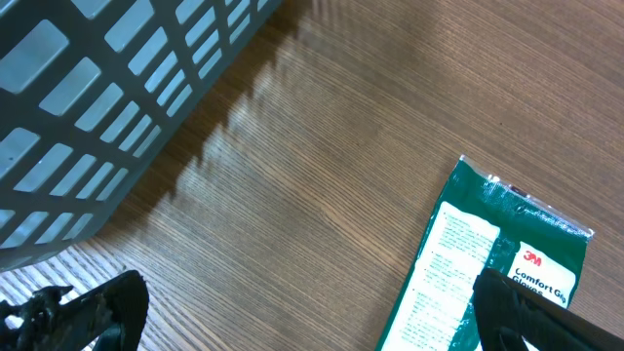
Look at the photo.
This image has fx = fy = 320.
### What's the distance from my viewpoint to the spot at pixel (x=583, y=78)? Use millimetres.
318

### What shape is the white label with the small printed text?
Rectangular

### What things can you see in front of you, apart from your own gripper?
A slotted basket and a green 3M package

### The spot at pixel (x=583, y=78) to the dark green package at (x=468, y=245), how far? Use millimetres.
222

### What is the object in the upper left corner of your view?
A dark plastic basket with slots

